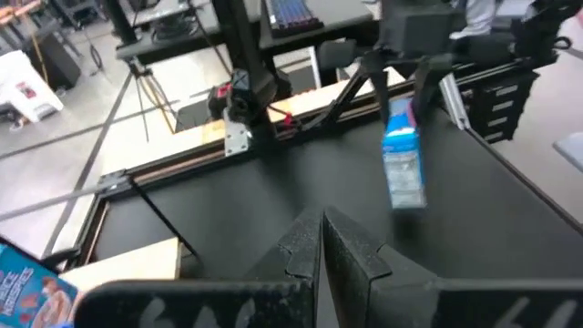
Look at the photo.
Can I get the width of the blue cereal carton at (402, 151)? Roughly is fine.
about 0.04 m
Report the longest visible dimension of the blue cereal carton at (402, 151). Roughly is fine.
about 0.14 m
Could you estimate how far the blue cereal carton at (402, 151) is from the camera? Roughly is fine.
about 0.33 m
